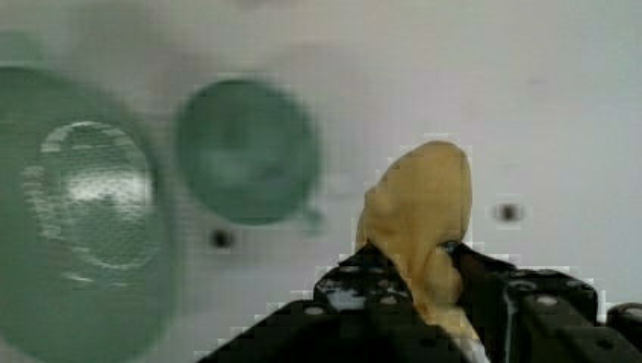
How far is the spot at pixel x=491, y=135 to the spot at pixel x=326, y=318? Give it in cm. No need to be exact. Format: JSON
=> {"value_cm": 38}
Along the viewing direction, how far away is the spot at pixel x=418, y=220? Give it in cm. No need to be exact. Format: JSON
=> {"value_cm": 17}
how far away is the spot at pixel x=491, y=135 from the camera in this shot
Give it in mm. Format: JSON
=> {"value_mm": 449}
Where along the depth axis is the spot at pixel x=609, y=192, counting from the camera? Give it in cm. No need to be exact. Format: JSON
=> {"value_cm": 44}
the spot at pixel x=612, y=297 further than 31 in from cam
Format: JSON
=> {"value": false}
